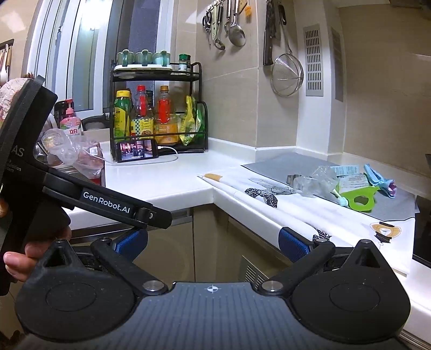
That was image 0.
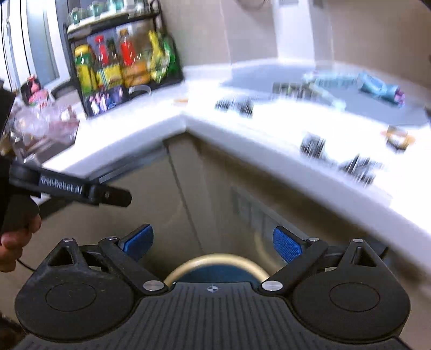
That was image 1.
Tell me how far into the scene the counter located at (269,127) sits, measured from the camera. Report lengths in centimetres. roughly 23.3 cm
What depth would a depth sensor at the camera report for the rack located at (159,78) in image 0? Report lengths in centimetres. roughly 79.9 cm
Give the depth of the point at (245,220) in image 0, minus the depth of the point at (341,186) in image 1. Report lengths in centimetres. 21.3 cm
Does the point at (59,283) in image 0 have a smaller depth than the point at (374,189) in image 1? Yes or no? yes
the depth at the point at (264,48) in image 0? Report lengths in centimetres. roughly 54.9 cm
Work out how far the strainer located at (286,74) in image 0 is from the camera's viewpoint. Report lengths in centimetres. roughly 57.6 cm
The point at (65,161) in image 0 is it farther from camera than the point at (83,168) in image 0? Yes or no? no
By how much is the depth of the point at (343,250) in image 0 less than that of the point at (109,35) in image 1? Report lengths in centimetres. 49.9 cm
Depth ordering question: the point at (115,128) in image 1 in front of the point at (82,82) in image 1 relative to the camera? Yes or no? yes
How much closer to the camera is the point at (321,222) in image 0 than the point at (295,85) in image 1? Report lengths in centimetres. 12.5 cm
